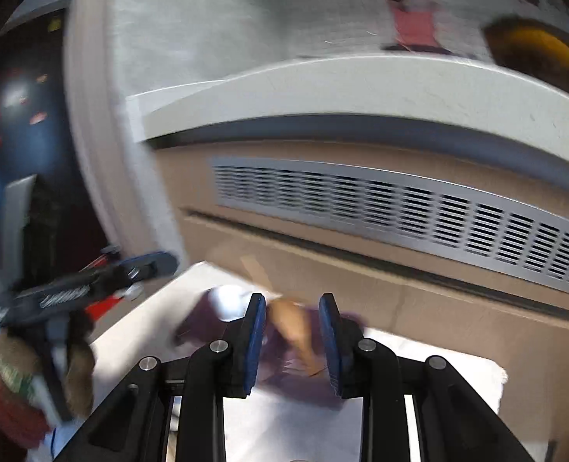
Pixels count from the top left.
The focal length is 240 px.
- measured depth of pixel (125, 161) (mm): 389
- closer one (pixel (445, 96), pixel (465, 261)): pixel (445, 96)
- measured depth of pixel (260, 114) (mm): 242
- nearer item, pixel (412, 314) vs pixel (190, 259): pixel (412, 314)
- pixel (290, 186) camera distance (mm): 296
